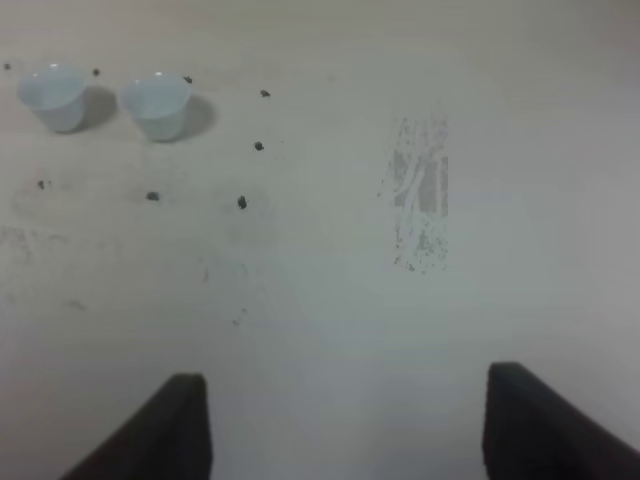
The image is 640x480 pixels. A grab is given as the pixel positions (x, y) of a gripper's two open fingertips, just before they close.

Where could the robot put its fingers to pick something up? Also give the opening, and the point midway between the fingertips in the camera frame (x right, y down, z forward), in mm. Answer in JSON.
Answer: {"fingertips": [[16, 121], [103, 94]], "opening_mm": 88, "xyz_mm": [-270, -121, 528]}

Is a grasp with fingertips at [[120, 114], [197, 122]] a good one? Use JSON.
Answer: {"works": true}

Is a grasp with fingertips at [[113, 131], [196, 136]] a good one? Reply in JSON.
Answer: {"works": true}

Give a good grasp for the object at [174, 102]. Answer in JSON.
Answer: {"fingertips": [[115, 125], [203, 106]]}

